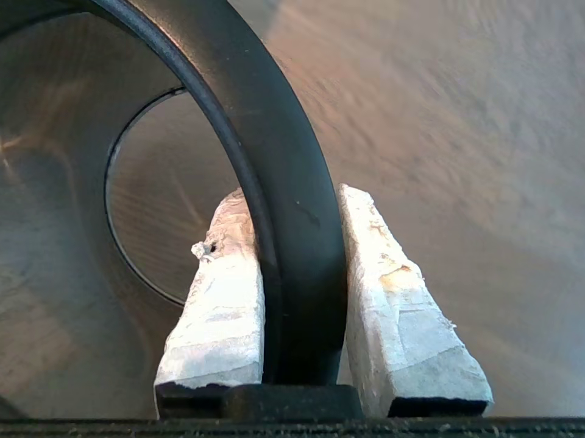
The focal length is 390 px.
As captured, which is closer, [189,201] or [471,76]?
[189,201]

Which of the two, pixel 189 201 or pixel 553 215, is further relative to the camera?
pixel 553 215

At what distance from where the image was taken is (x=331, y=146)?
1.702 ft

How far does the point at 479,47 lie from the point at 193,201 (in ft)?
1.527

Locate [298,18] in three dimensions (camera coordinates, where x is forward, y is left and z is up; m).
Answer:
(0.521, -0.008, 0.266)

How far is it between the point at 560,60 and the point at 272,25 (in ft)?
1.449

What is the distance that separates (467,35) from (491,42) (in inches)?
1.58

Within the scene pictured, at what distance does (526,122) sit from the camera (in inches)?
23.33

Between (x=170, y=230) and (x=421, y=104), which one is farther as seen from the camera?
(x=421, y=104)

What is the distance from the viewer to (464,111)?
571mm

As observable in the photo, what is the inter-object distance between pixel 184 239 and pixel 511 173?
0.466 metres

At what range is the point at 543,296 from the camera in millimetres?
583

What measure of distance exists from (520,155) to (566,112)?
0.351 feet

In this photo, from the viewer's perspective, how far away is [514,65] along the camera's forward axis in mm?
594

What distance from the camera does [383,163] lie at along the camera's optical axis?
1.761ft

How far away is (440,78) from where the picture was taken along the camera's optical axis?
56.5 centimetres

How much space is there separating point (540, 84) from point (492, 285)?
0.307 metres

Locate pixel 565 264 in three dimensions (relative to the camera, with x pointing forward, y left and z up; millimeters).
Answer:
(594, -395, -66)

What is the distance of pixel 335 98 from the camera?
1.721ft

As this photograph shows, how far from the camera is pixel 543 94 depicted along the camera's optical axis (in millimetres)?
603

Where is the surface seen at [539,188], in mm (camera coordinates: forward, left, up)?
(591, -357, 44)
